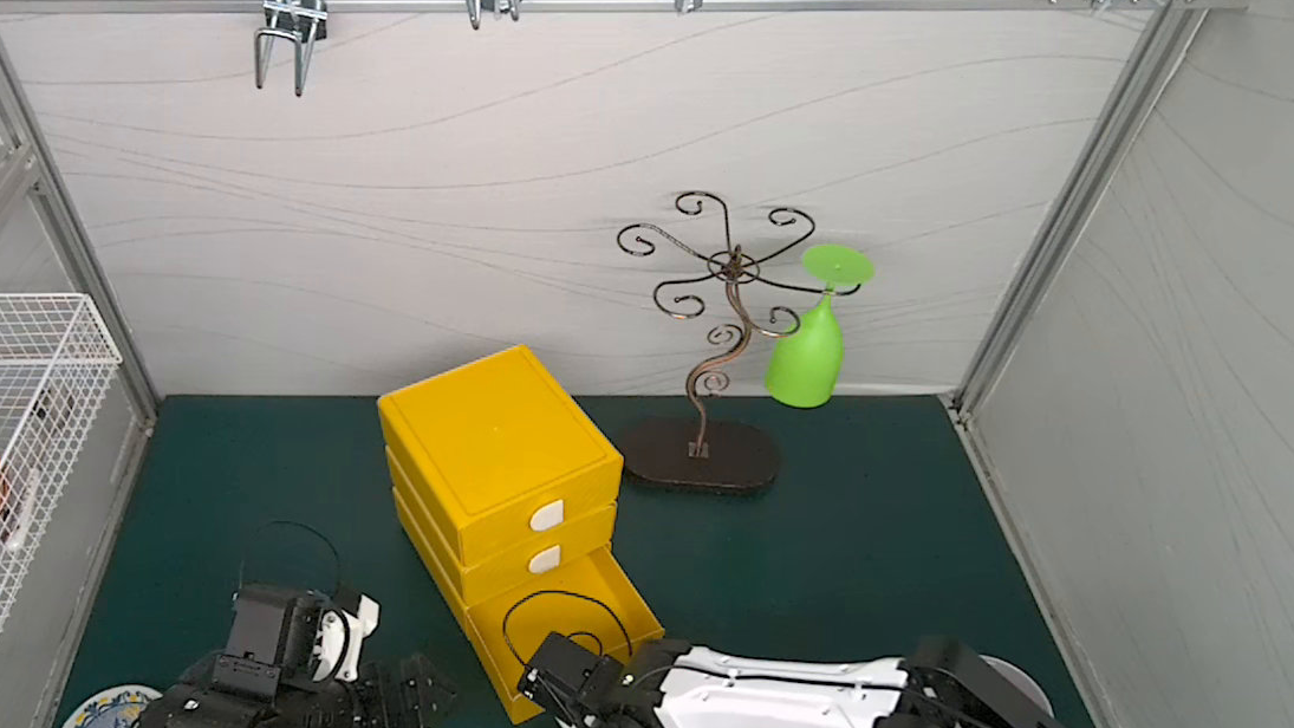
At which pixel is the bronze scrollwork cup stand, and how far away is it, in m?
(691, 454), 1.158 m
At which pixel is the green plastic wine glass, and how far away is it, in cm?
(802, 366), 97.6 cm
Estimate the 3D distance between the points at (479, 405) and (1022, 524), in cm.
76.9
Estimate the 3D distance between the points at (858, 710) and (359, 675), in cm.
39.5
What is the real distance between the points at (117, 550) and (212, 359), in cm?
29.9
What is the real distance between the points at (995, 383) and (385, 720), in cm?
99.0
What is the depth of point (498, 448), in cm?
89.4
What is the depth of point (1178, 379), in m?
0.882
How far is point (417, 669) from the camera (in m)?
0.720
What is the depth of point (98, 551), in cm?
114.1
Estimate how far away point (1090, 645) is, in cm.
103.4
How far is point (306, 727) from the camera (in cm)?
66.7
